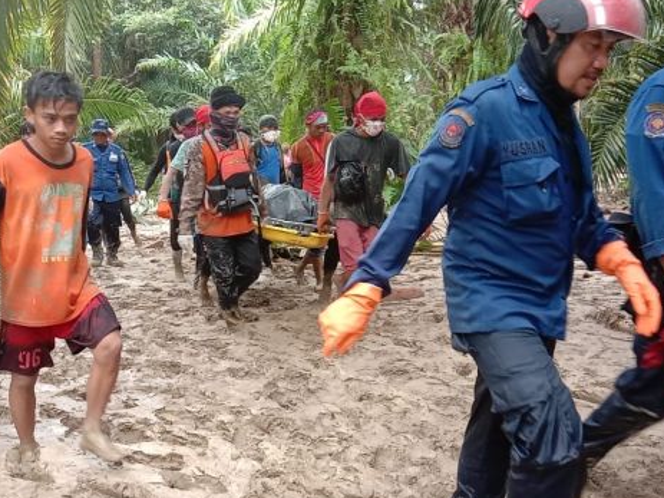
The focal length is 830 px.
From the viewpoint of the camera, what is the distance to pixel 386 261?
241cm

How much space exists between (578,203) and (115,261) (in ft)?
26.0

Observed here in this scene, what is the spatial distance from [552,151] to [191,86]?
18.4 m

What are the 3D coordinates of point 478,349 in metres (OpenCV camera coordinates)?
(0.43, 0.30, 2.50)

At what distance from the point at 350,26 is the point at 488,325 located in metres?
6.75

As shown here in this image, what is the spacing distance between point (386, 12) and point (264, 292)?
3148 millimetres

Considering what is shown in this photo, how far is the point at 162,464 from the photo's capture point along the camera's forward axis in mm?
3805

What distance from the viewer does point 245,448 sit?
4067 mm

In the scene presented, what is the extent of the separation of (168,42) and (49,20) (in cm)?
1410

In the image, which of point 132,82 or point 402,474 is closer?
point 402,474

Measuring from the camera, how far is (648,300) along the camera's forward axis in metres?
2.68

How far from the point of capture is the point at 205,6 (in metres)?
20.7

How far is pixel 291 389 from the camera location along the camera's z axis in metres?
5.02

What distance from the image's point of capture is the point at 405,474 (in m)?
3.74

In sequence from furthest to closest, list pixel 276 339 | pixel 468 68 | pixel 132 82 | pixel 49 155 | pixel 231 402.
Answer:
pixel 132 82 → pixel 468 68 → pixel 276 339 → pixel 231 402 → pixel 49 155

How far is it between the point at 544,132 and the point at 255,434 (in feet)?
7.93

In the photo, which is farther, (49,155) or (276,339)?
(276,339)

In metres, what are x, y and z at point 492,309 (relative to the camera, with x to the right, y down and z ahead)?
(0.47, 0.18, 2.46)

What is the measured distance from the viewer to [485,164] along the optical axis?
2.48 meters

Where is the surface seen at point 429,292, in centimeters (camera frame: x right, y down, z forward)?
(90, 40, 771)

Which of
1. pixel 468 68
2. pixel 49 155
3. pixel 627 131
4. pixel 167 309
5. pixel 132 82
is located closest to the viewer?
pixel 627 131

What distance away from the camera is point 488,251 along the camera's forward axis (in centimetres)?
250

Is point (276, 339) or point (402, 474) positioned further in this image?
point (276, 339)
